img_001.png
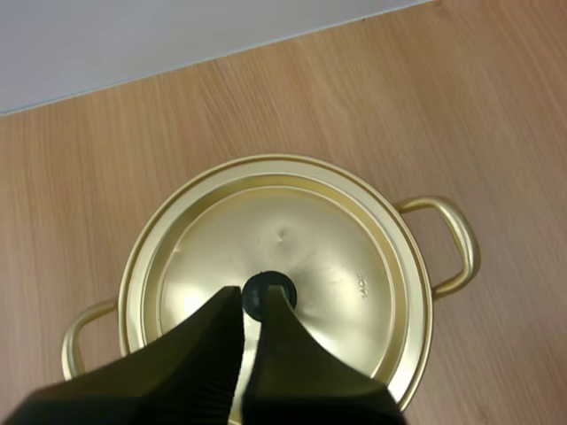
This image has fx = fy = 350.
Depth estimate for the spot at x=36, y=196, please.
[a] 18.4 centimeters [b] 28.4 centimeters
[b] 28.4 centimeters
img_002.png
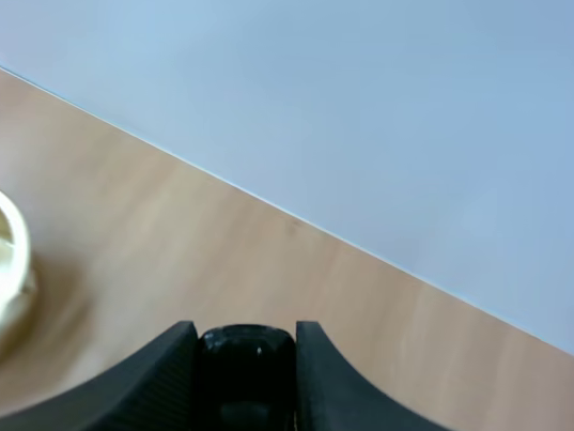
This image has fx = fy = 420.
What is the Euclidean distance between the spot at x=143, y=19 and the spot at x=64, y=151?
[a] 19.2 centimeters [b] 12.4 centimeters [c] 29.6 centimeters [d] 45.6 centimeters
[a] 19.2 centimeters
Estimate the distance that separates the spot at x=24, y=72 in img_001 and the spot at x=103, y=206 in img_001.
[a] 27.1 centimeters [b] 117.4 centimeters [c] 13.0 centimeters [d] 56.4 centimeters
[c] 13.0 centimeters
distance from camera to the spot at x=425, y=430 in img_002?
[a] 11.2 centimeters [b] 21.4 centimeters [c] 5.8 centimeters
[c] 5.8 centimeters
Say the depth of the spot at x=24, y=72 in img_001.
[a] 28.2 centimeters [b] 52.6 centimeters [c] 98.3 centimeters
[a] 28.2 centimeters
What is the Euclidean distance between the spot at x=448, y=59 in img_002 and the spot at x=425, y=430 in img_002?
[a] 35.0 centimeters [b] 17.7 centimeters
[b] 17.7 centimeters
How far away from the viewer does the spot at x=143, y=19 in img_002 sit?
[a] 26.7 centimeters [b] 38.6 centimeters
[a] 26.7 centimeters
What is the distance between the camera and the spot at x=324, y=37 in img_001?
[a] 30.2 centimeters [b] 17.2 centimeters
[a] 30.2 centimeters
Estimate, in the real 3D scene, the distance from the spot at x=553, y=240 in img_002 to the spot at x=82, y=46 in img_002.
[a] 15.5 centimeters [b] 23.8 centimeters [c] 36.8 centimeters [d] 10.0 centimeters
[c] 36.8 centimeters
